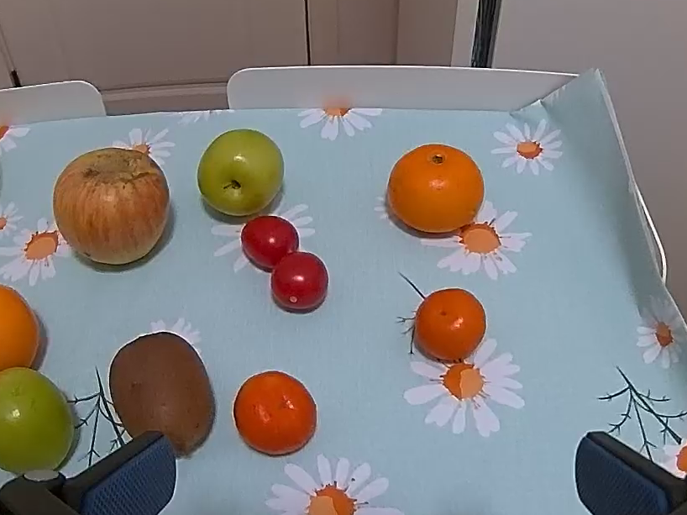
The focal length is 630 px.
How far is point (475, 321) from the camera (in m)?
0.32
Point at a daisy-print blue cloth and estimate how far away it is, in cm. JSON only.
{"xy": [429, 491], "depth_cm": 28.6}
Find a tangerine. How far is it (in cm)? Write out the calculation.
Location: (434, 191)
Opposite edges: (387, 188), (483, 188)
Span in the image = 483 - 387 = 96 px
True span: about 5.8 cm
Distance = focal length * true span / span in the image = 630 * 5.8 / 96 = 38.1 cm
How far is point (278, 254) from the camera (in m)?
0.36
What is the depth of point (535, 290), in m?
0.36
